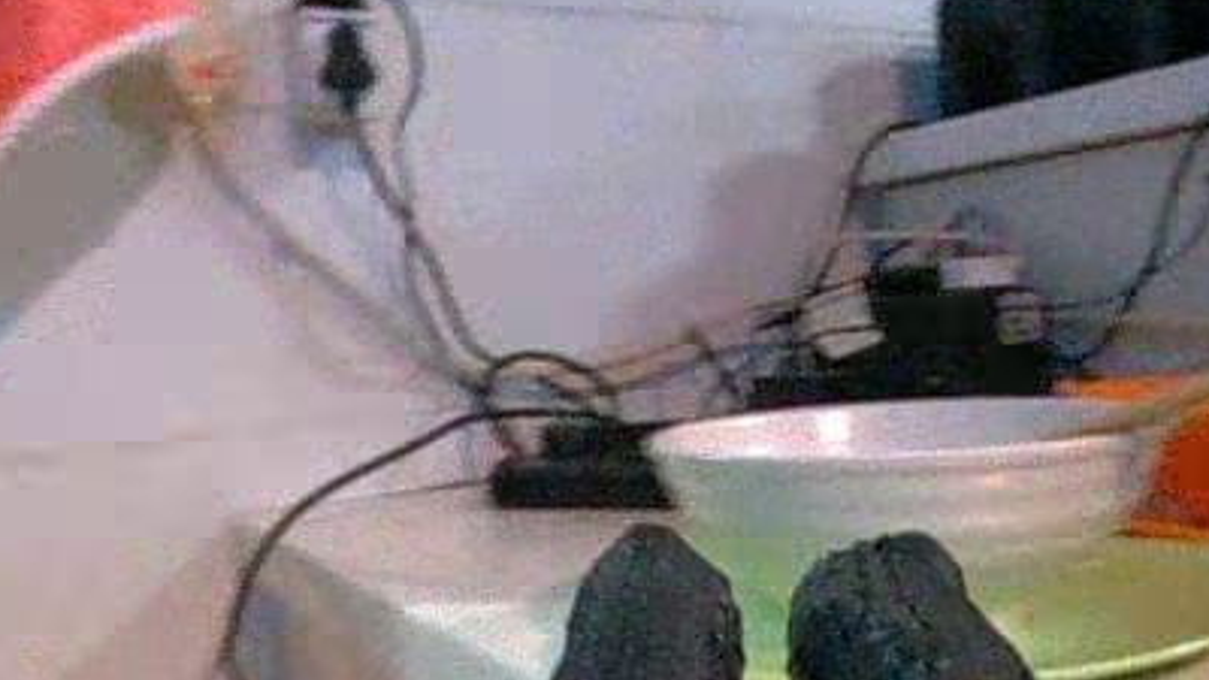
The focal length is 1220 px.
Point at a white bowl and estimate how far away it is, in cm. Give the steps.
Location: (778, 488)
Opposite edges: (681, 506), (1149, 480)
Size in the image = sqrt((1149 - 681)^2 + (506 - 480)^2) = 469 px
Physical size ≈ 13.3 cm
Depth = focal length * physical size / size in the image = 1220 * 13.3 / 469 = 34.6 cm
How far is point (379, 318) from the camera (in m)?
0.81
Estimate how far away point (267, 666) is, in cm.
72.8
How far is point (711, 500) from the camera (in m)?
0.33
